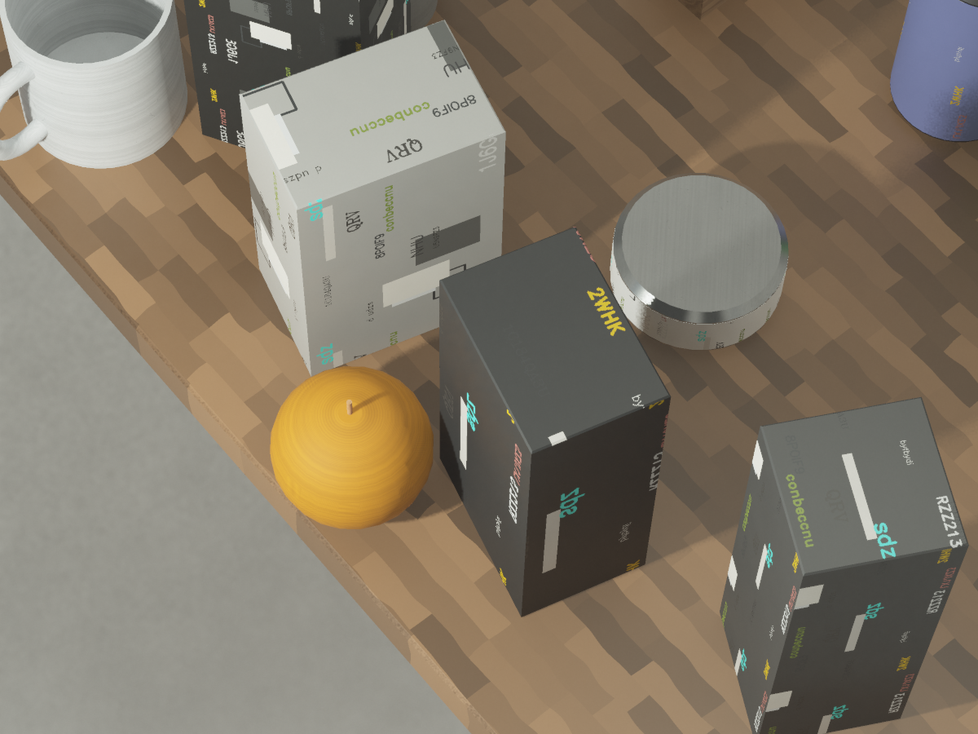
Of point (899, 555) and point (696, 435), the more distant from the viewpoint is point (696, 435).
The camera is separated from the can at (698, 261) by 133 cm.
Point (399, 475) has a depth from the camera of 125 cm.
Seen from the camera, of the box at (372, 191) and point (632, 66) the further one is point (632, 66).
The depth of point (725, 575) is 129 cm.
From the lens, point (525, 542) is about 120 cm away.
